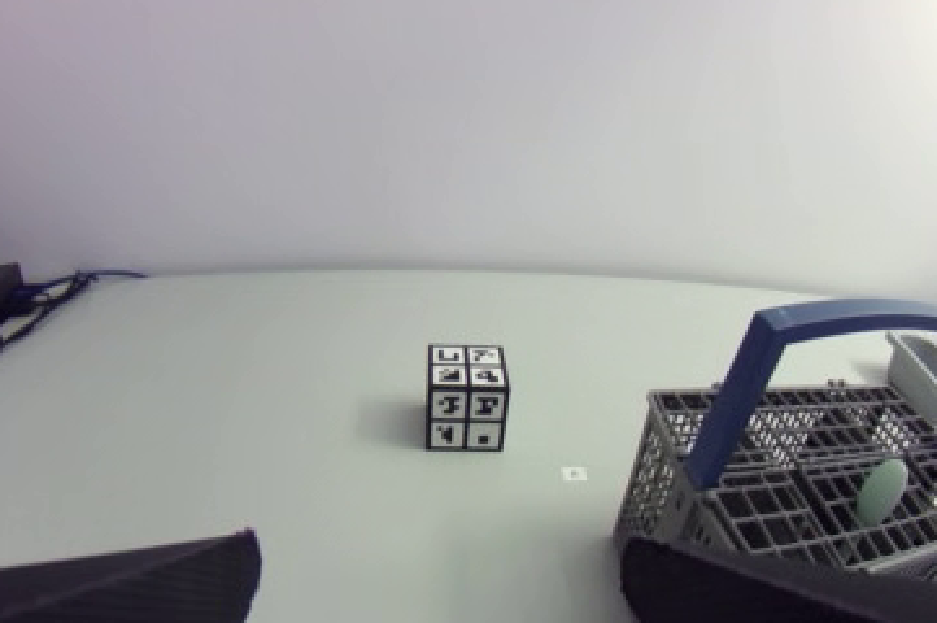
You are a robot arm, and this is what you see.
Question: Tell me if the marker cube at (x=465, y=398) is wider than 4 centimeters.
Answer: Yes

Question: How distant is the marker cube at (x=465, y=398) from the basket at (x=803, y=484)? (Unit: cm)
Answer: 24.2 centimeters

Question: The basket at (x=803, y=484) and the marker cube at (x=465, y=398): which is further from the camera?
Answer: The marker cube

